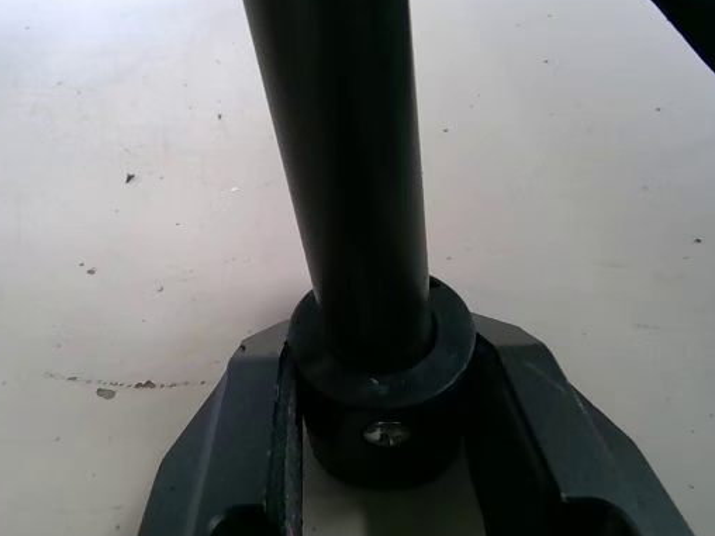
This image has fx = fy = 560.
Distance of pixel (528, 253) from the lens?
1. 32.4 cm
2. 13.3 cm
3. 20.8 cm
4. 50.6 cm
2
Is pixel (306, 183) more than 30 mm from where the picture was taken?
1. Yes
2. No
1
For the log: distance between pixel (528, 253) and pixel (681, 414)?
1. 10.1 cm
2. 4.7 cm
2
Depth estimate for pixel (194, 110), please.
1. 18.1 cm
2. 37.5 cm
1
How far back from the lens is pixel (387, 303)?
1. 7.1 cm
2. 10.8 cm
1
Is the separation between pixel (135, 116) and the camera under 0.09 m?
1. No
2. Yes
1
